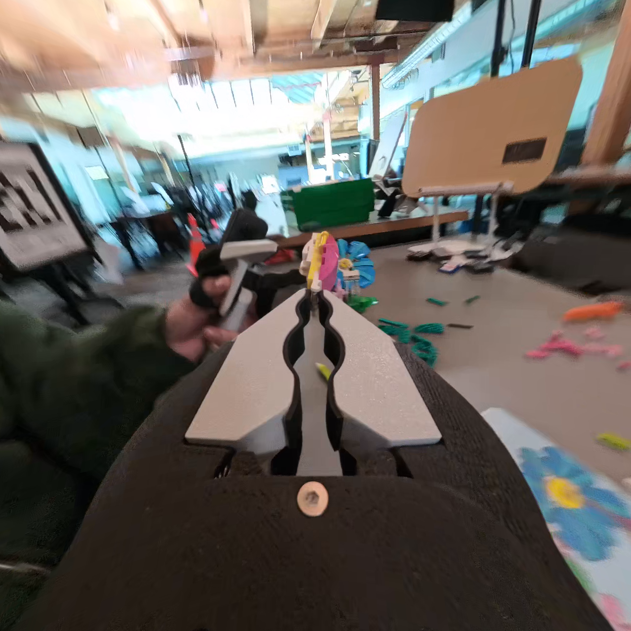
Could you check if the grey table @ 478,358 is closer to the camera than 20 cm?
nope
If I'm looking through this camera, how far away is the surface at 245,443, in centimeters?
6.4 cm
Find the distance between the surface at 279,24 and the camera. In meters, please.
4.674 m
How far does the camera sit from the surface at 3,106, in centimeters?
389.1 cm
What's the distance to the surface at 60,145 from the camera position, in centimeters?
426.9 cm
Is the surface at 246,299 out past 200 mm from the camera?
yep
